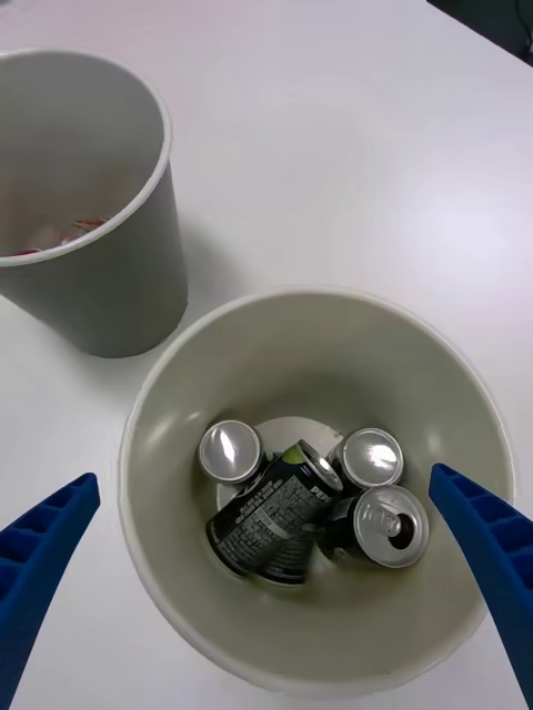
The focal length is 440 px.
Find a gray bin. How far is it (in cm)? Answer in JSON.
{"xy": [122, 276], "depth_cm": 33.8}
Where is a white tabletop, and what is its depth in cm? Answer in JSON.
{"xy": [365, 143], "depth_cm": 60.1}
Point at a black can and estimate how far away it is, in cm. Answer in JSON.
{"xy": [268, 516], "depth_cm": 32.1}
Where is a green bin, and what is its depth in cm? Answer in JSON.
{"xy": [179, 377], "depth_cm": 26.8}
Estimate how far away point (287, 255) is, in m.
0.537
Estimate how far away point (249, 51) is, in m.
0.667
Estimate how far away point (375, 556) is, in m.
0.282
